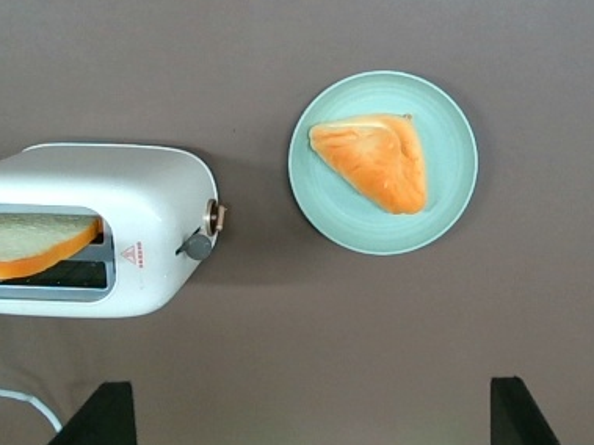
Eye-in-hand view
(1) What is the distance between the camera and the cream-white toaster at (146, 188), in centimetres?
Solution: The cream-white toaster at (146, 188) sits 53.0 centimetres from the camera.
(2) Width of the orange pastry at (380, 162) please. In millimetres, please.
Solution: Edge to edge, the orange pastry at (380, 162) spans 102 millimetres.
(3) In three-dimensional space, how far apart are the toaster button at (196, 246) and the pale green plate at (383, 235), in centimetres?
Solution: Measured in 3D, the distance from the toaster button at (196, 246) to the pale green plate at (383, 235) is 21.1 centimetres.
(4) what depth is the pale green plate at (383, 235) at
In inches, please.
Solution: The camera sees the pale green plate at (383, 235) at a depth of 26.1 inches.
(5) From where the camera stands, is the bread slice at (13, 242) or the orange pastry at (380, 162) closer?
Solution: Comparing the bread slice at (13, 242) with the orange pastry at (380, 162), the nearer to the camera is the bread slice.
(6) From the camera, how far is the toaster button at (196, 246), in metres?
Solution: The estimated depth of the toaster button at (196, 246) from the camera is 0.542 metres.
